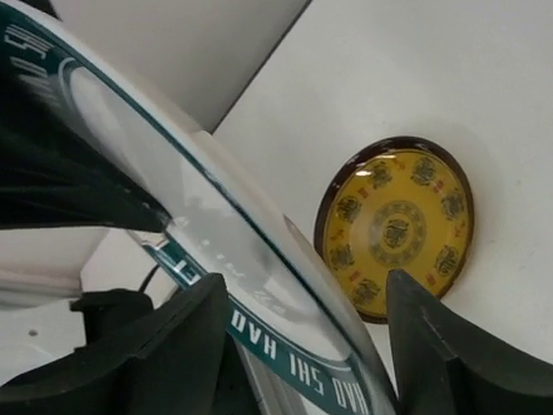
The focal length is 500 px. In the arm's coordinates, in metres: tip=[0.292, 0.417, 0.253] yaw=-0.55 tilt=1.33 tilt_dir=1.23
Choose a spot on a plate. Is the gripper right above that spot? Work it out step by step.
Plate: pixel (197, 215)
Spot straight below the gripper: (548, 347)
Gap right in the picture ~ -0.066 m
Gap up in the picture ~ 0.041 m
Picture right, in the arm's axes = (cos(yaw), sin(yaw)) = (cos(-0.55), sin(-0.55)) = (0.853, -0.523)
Picture up, in the arm's axes = (-sin(yaw), cos(yaw)) = (0.523, 0.853)
Move = gap right * picture right + gap up * picture up = -0.066 * (0.853, -0.523) + 0.041 * (0.523, 0.853) = (-0.035, 0.069) m
New position = tip + move = (0.292, 0.417) + (-0.035, 0.069) = (0.257, 0.486) m
Distance to move = sqrt((-0.035)**2 + 0.069**2) = 0.077 m
Lined up (within 0.02 m)? 0.077 >= 0.02, so no
